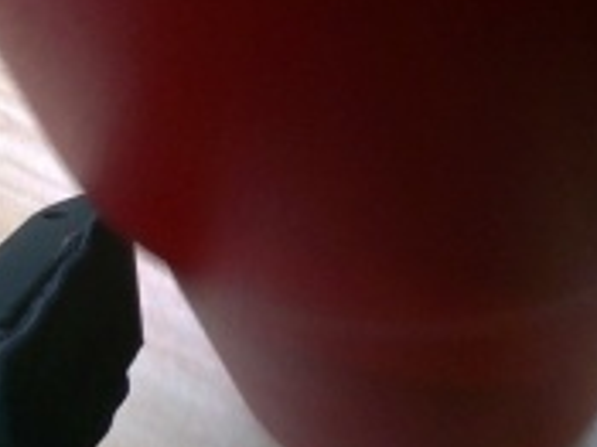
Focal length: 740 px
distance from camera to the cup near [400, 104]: 5.3 centimetres.
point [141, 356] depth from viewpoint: 14.9 centimetres.
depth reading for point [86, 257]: 8.2 centimetres.
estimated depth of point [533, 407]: 9.7 centimetres.
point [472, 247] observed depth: 6.5 centimetres.
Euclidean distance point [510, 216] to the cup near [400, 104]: 1.6 centimetres.
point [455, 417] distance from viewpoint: 9.4 centimetres.
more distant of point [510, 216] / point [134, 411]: Point [134, 411].
